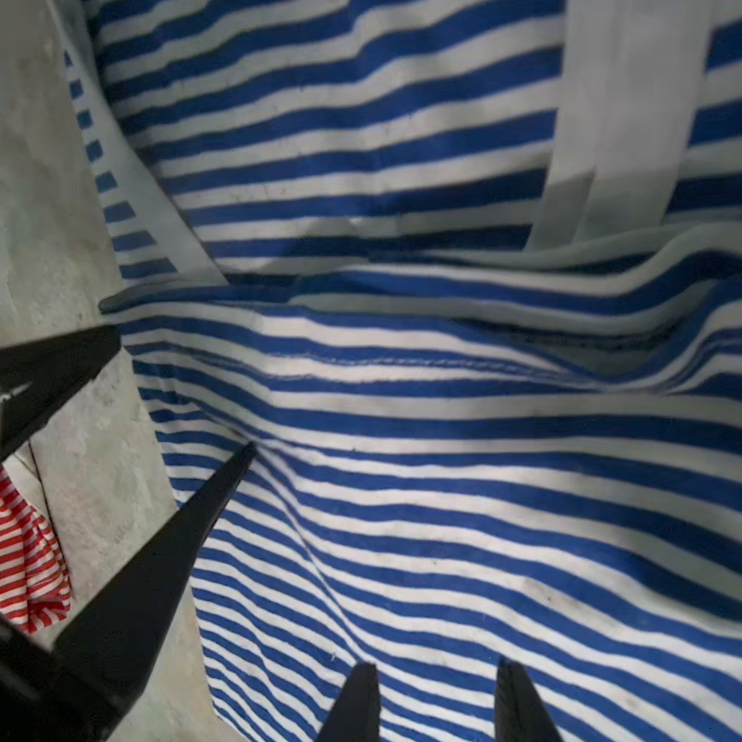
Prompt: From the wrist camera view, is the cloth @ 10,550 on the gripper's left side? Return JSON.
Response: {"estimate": true}

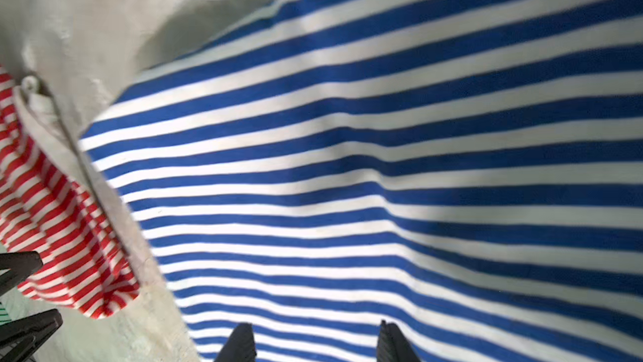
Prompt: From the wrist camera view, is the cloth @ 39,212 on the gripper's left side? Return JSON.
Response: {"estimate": true}

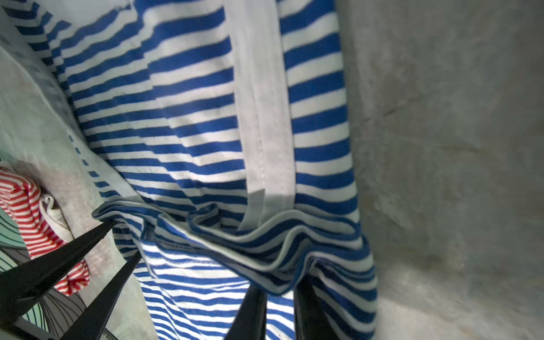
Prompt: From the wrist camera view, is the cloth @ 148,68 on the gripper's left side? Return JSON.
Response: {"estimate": true}

